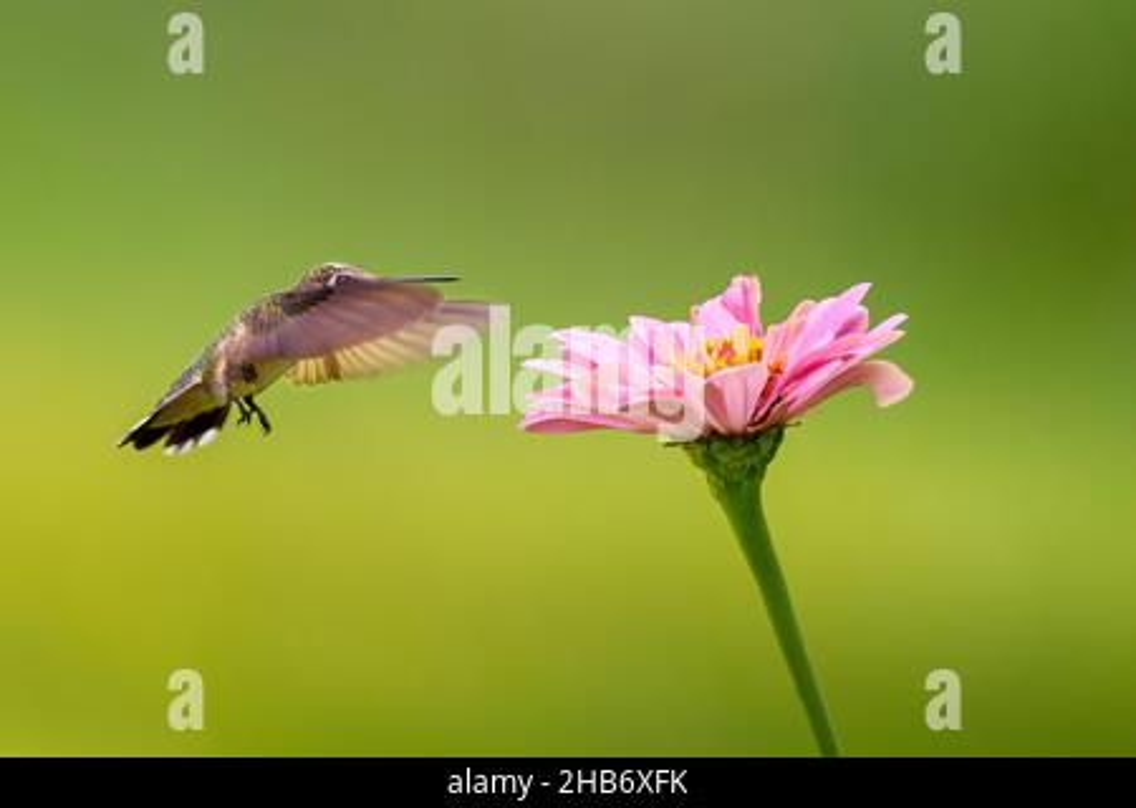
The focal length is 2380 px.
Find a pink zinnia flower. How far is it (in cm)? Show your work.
Position in the image: (720, 367)
Edges: (533, 397), (902, 332)
Span in the image = √((902 − 533)² + (397 − 332)²) = 375 px
Physical span ≈ 7.9 cm
Depth = focal length × physical span ÷ span in the image = 2380 × 7.9 ÷ 375 = 50.1 cm
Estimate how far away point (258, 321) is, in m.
0.617
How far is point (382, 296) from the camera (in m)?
0.575
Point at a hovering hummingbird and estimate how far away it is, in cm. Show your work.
Position in the image: (304, 347)
Edges: (119, 443), (455, 279)
Span in the image = √((455 − 119)² + (443 − 279)²) = 374 px
Physical span ≈ 9.5 cm
Depth = focal length × physical span ÷ span in the image = 2380 × 9.5 ÷ 374 = 60.5 cm
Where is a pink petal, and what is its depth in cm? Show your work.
Position in the image: (867, 377)
Edges: (793, 407), (910, 377)
Span in the image = √((910 − 793)² + (407 − 377)²) = 121 px
Physical span ≈ 2.6 cm
Depth = focal length × physical span ÷ span in the image = 2380 × 2.6 ÷ 121 = 51.1 cm
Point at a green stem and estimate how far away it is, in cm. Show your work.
Position in the image: (763, 561)
Edges: (725, 440), (829, 756)
Span in the image = √((829 − 725)² + (756 − 440)²) = 333 px
Physical span ≈ 7.1 cm
Depth = focal length × physical span ÷ span in the image = 2380 × 7.1 ÷ 333 = 50.7 cm
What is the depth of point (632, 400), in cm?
48.6
